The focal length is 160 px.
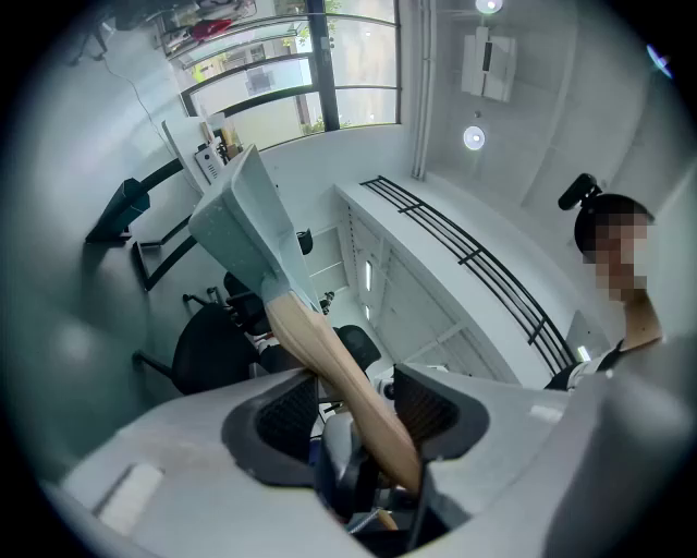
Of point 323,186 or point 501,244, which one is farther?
point 323,186

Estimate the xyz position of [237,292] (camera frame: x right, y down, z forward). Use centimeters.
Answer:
(-86.6, 9.5, 111.7)

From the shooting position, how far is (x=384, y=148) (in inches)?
136.02

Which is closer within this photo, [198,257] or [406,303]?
[198,257]

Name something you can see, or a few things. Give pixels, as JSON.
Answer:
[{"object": "pan", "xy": [241, 225]}, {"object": "handle", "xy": [339, 372]}]

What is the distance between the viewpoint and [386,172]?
3976 mm

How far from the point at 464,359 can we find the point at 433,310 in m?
0.99

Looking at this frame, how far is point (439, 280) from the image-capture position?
6.656 ft

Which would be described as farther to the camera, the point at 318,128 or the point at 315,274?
the point at 315,274

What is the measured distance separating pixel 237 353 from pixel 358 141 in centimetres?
436.0

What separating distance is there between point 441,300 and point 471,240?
1.22 m

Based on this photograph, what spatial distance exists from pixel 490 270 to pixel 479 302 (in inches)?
28.95

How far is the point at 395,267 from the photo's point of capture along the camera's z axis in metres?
3.38

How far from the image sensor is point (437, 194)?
11.468 ft

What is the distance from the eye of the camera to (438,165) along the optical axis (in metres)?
3.59

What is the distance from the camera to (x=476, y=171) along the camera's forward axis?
2823 millimetres

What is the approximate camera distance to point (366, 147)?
10.741 ft

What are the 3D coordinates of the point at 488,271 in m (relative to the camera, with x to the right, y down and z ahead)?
(2.128, -0.129, 2.108)
